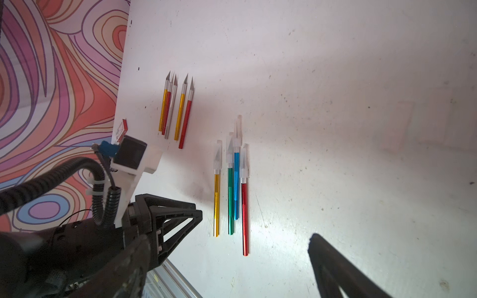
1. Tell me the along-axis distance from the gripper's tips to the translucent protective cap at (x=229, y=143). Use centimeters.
The translucent protective cap at (x=229, y=143) is 18.6 cm ahead.
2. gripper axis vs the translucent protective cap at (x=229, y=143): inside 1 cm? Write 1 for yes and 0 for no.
0
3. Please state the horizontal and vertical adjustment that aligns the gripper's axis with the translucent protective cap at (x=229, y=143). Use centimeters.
The sideways and vertical offset from the gripper's axis to the translucent protective cap at (x=229, y=143) is 0.4 cm to the left and 2.7 cm down.
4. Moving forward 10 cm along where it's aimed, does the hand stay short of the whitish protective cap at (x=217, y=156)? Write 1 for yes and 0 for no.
1
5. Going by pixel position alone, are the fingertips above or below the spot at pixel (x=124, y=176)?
The fingertips appear below the spot at pixel (x=124, y=176) in the 2D image.
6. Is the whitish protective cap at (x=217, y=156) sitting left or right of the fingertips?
I'm going with left.
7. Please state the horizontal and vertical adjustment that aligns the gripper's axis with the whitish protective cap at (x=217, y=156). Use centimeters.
To line the gripper up with the whitish protective cap at (x=217, y=156) in its own frame, it should move 2.4 cm to the left and 5.2 cm down.
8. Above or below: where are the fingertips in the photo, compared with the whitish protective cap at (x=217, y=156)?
The fingertips appear below the whitish protective cap at (x=217, y=156) in the photo.
